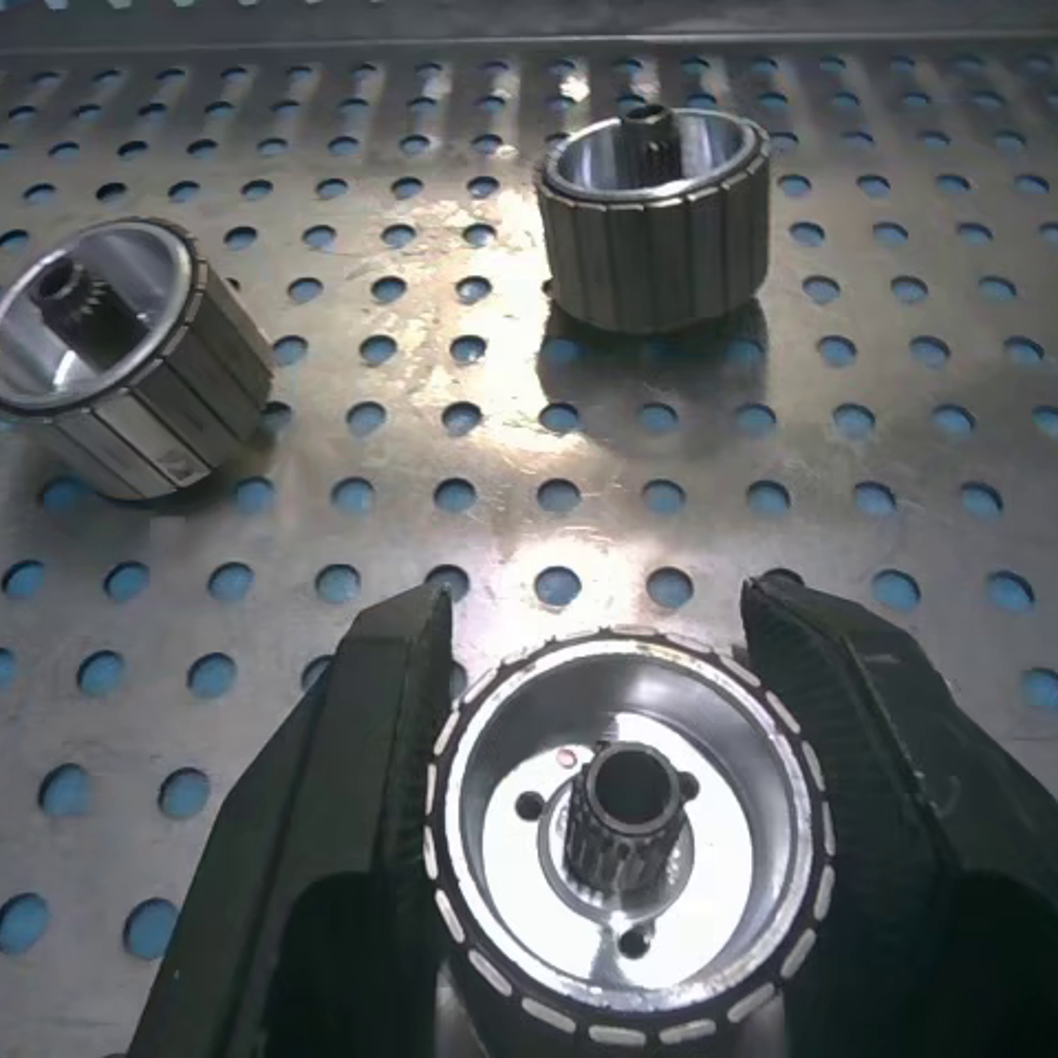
For the metal roller at pixel <117, 347>, the width is 3.4 centimetres.
In camera coordinates, the metal roller at pixel <117, 347> has a depth of 12.4 centimetres.
